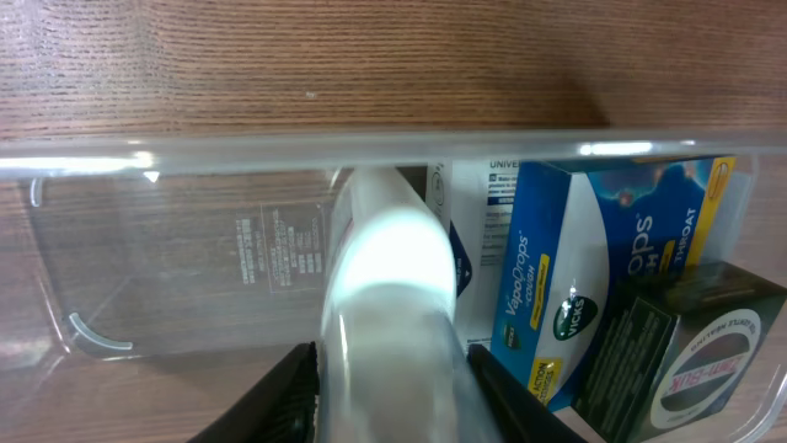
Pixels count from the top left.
gripper advance to level with the dark green box near (686, 324): 29mm.
side shift to align with the dark green box near (686, 324): Right 94mm.
